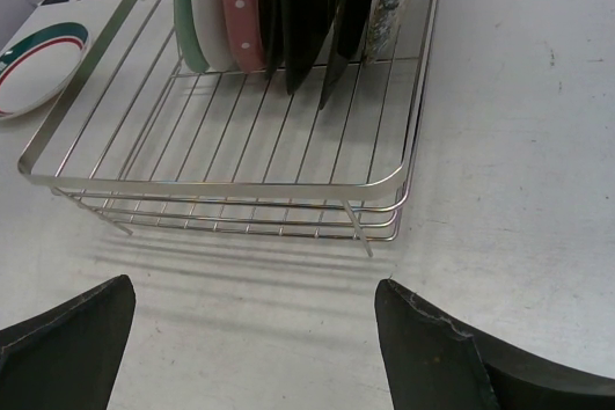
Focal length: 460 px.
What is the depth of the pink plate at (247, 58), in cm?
39.0
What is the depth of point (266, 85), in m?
0.49
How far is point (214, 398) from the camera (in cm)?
32.8
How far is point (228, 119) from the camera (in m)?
0.48
